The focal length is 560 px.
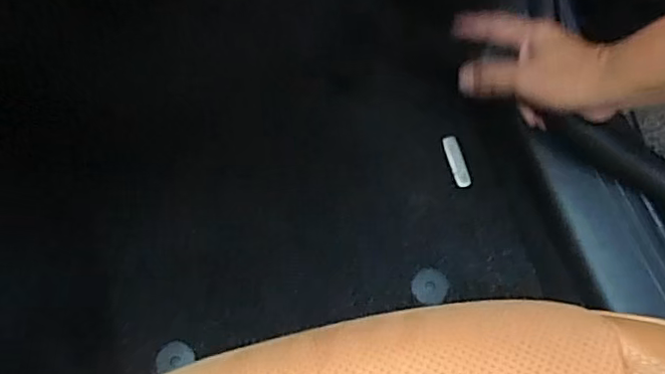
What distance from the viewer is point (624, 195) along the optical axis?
572 millimetres

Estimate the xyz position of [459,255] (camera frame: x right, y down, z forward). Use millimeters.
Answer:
(141, 76, 625)

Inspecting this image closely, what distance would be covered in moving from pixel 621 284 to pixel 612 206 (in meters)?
0.078

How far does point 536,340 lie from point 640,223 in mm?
362

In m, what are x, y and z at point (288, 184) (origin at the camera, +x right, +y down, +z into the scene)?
(-0.052, -0.003, 0.670)

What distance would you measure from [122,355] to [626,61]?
0.542m

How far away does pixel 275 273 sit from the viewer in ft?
2.047

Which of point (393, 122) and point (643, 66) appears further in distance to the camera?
point (393, 122)

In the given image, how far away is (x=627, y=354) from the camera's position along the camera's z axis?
26.2 cm

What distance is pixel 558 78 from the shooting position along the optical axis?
0.497 m

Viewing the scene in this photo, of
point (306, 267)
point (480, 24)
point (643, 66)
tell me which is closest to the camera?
point (643, 66)

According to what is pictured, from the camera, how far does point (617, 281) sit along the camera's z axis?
54.2 cm

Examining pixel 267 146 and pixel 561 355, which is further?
pixel 267 146

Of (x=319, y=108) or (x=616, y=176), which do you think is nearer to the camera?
(x=616, y=176)

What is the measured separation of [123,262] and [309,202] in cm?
21.5

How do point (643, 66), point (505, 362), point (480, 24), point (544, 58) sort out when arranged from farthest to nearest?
point (480, 24) → point (544, 58) → point (643, 66) → point (505, 362)

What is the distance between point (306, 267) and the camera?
0.631 m

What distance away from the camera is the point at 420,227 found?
648mm

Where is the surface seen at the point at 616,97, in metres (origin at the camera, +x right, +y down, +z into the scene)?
(0.242, -0.077, 0.479)

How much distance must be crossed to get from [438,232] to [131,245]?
33.8 cm

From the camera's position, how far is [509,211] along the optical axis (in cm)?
63.6

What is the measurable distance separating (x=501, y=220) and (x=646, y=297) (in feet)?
0.530

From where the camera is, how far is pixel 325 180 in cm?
67.4
